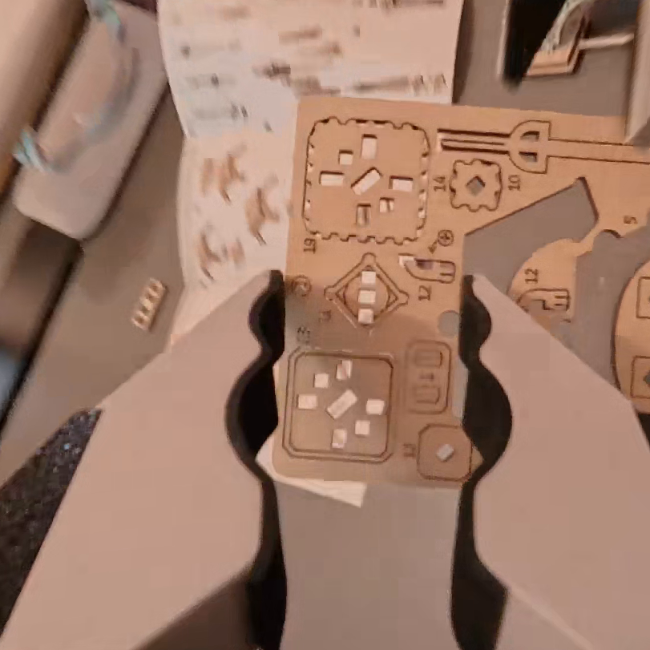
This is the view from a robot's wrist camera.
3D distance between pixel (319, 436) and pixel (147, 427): 6.4 cm
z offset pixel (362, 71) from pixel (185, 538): 24.1 cm
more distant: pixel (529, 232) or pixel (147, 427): pixel (529, 232)
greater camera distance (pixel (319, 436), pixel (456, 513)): pixel (456, 513)
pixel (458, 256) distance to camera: 15.0 cm
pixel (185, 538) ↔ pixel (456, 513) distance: 18.1 cm
